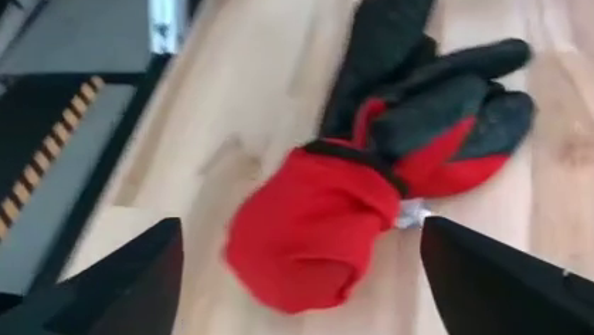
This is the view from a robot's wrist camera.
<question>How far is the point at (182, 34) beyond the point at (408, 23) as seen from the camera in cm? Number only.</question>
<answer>13.6</answer>
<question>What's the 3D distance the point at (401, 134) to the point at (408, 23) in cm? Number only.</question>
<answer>5.3</answer>
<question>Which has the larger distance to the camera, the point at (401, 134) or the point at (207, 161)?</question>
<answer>point at (207, 161)</answer>
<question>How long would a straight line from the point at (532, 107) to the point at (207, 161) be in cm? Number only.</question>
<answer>17.4</answer>
